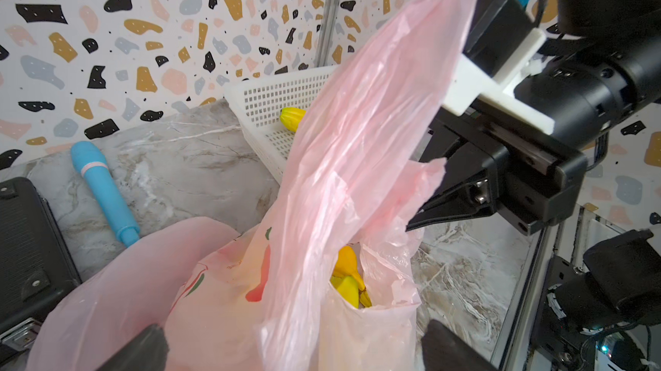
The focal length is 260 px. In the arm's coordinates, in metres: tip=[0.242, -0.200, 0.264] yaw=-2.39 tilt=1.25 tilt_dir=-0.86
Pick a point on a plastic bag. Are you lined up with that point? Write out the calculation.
Plastic bag: pixel (123, 300)
Going straight down, the gripper lands: below the image
Offset right in the image ~ -0.149 m
Offset up in the image ~ 0.078 m
Image right, in the arm's axes = (cos(yaw), sin(yaw)) = (cos(-2.39), sin(-2.39)) = (-0.731, -0.683)
Image up, in the arm's axes = (-sin(yaw), cos(yaw)) = (0.683, -0.731)
Move = offset right * image right + offset up * image up = -0.149 * (-0.731, -0.683) + 0.078 * (0.683, -0.731) = (0.162, 0.045) m
Goal = tip + move = (0.242, -0.200) + (0.162, 0.045) = (0.404, -0.155) m
Length of the move = sqrt(0.162**2 + 0.045**2) = 0.168 m
Lined up (within 0.02 m)? 0.168 >= 0.02, so no
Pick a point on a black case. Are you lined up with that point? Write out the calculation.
Black case: pixel (3, 269)
Going straight down, the gripper lands: below the image
Offset right in the image ~ -0.286 m
Offset up in the image ~ 0.104 m
Image right, in the arm's axes = (cos(yaw), sin(yaw)) = (cos(-2.39), sin(-2.39)) = (-0.731, -0.683)
Image up, in the arm's axes = (-sin(yaw), cos(yaw)) = (0.683, -0.731)
Move = offset right * image right + offset up * image up = -0.286 * (-0.731, -0.683) + 0.104 * (0.683, -0.731) = (0.280, 0.119) m
Goal = tip + move = (0.242, -0.200) + (0.280, 0.119) = (0.522, -0.081) m
Length of the move = sqrt(0.280**2 + 0.119**2) = 0.304 m
Lined up (within 0.02 m)? 0.304 >= 0.02, so no
